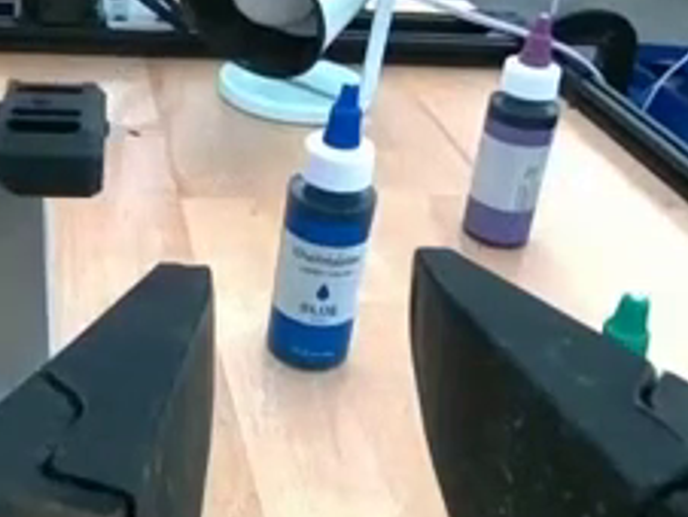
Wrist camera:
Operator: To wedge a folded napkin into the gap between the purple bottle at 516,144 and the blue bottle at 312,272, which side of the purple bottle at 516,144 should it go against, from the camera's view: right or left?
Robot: Left
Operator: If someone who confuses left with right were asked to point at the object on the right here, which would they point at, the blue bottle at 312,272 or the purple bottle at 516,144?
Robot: The blue bottle
